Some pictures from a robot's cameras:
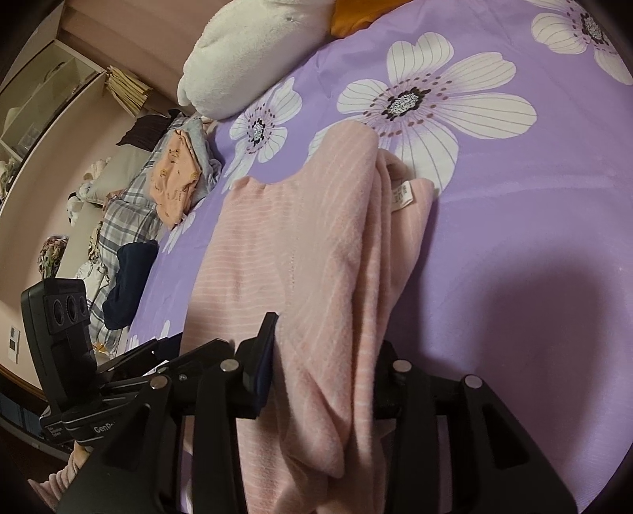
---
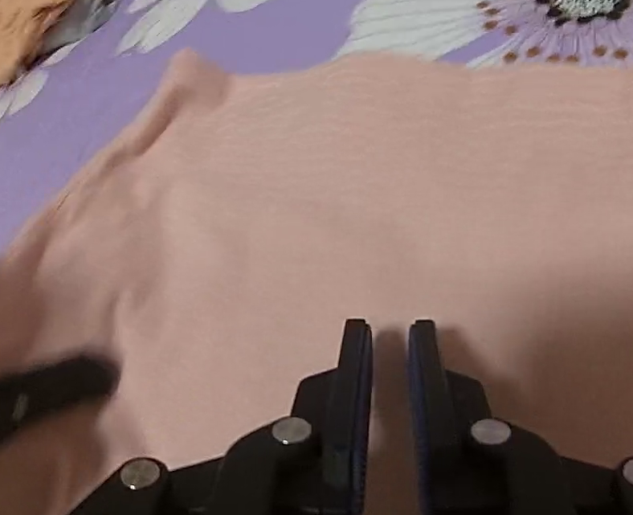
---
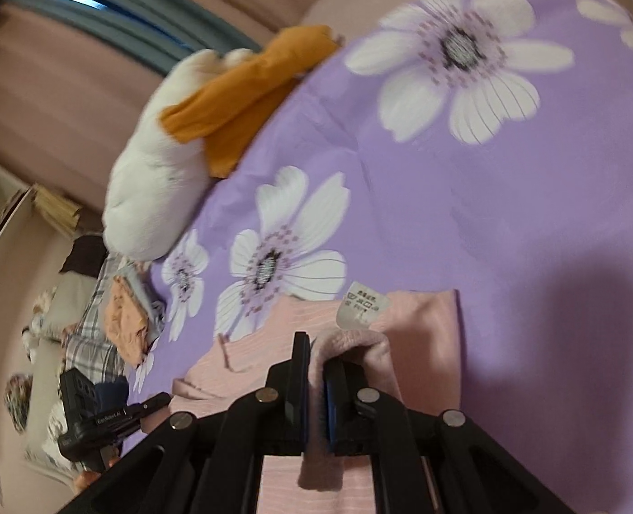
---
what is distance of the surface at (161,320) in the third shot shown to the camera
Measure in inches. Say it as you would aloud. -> twenty-four inches
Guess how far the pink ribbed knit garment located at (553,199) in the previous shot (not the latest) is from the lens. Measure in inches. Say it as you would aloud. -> five inches
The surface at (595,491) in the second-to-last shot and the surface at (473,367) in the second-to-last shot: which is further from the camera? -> the surface at (473,367) in the second-to-last shot
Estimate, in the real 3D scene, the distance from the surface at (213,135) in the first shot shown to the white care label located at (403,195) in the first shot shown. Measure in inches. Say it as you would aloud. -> twenty-three inches
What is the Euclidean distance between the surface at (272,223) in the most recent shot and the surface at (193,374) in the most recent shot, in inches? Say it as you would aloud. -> nine inches
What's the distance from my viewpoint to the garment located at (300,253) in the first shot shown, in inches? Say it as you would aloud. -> five inches
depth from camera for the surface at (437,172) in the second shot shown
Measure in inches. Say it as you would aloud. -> six inches
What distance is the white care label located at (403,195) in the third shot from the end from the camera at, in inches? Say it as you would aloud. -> five inches
